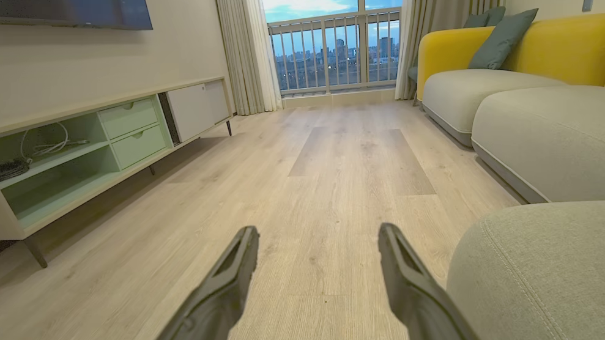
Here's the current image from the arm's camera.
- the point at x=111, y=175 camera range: 1.52 meters
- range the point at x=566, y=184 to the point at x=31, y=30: 2.28 meters
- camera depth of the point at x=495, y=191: 1.25 meters
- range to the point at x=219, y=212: 1.42 meters
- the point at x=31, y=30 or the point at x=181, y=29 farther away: the point at x=181, y=29
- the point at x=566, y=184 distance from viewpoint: 0.84 meters
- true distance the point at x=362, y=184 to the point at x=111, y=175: 1.23 meters
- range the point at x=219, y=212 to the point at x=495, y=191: 1.21 meters
